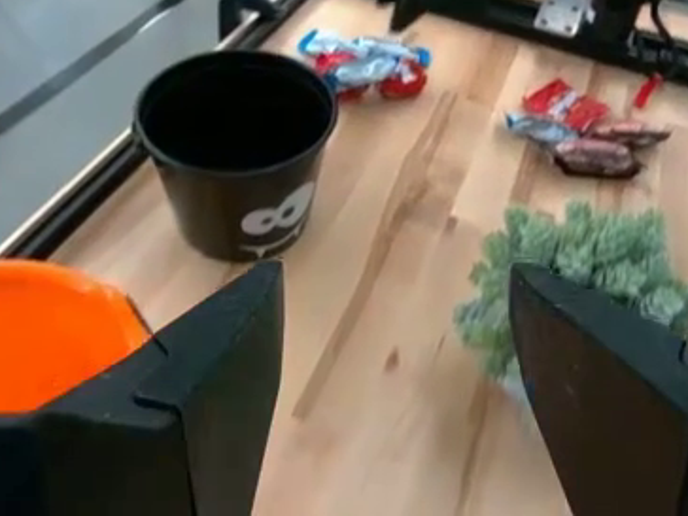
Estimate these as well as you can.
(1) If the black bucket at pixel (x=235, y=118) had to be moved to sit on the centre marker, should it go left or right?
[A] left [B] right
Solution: [B] right
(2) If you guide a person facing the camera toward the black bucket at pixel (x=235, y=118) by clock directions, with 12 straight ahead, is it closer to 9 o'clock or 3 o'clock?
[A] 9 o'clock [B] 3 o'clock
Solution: [B] 3 o'clock
